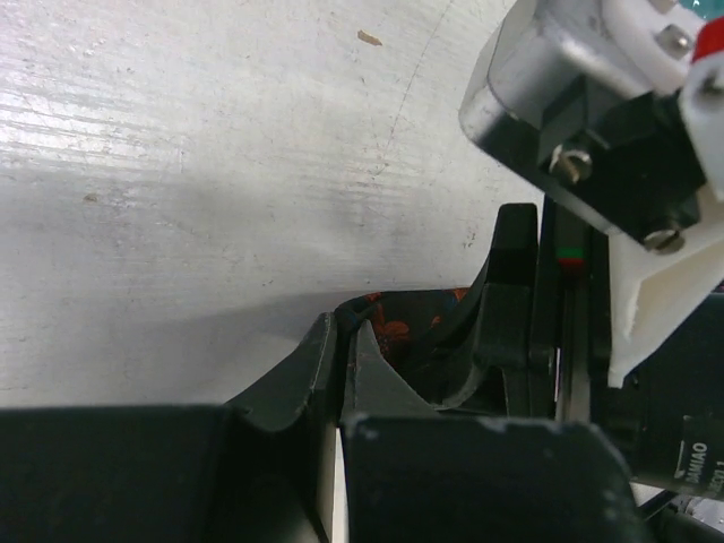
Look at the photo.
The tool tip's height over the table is 4.1 centimeters.
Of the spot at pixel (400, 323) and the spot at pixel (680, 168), the spot at pixel (680, 168) is higher.
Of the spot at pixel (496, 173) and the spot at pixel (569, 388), the spot at pixel (496, 173) is lower.
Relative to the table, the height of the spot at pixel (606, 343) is 12.0 centimeters.
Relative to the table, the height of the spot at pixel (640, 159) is 12.9 centimeters.
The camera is 16.0 centimeters above the table.
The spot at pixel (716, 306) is 12.5 centimeters above the table.
